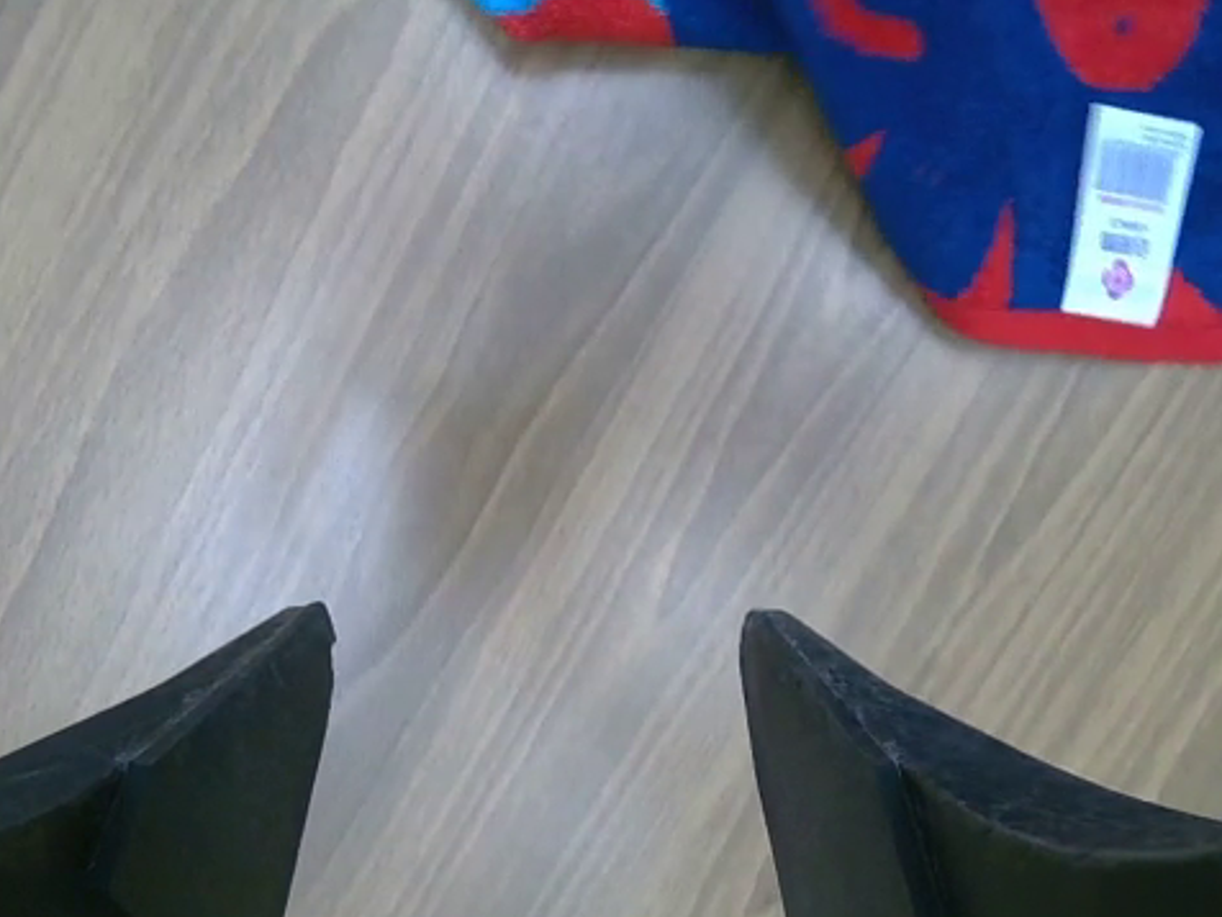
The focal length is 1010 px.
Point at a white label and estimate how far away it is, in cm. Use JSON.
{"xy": [1141, 155], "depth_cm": 24.7}
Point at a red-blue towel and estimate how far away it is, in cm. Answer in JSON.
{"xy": [969, 26], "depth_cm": 23.6}
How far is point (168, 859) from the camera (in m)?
0.092
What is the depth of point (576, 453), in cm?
25.5
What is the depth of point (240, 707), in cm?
11.1
